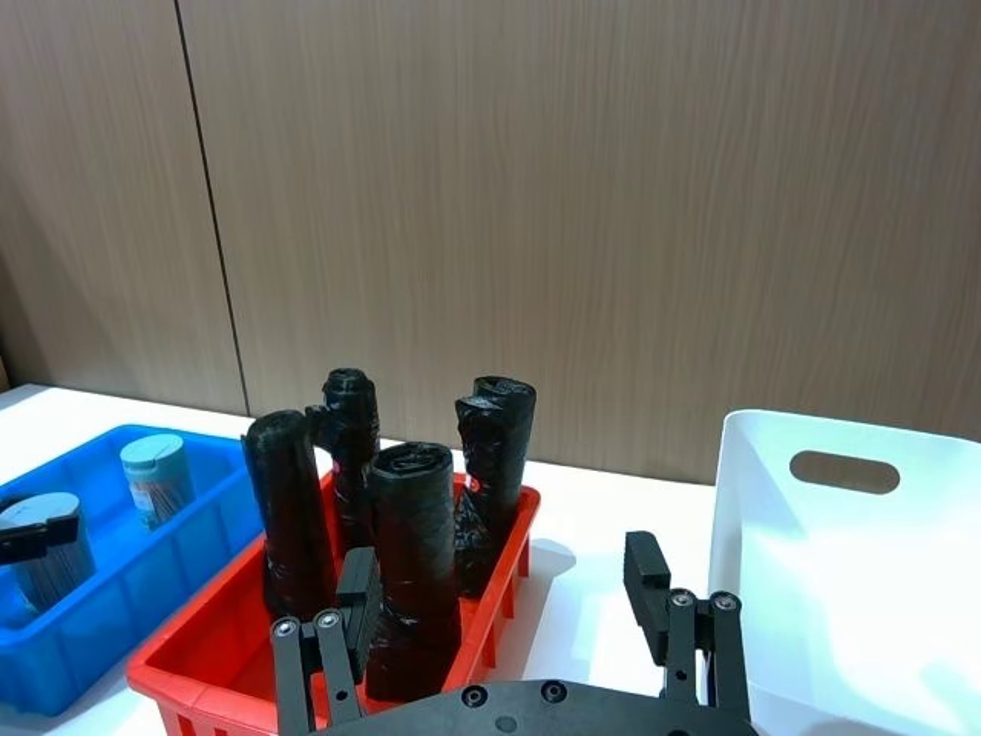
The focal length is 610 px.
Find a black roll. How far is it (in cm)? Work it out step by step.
Pixel: (298, 575)
Endpoints: (264, 520), (323, 511)
Apparent span = √((323 - 264)² + (520 - 511)²) = 60 px
Real span ≈ 3.7 cm
Depth = focal length · real span / apparent span = 610 · 3.7 / 60 = 37.6 cm
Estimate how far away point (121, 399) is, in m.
0.816
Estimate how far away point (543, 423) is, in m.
0.643
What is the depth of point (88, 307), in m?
0.781
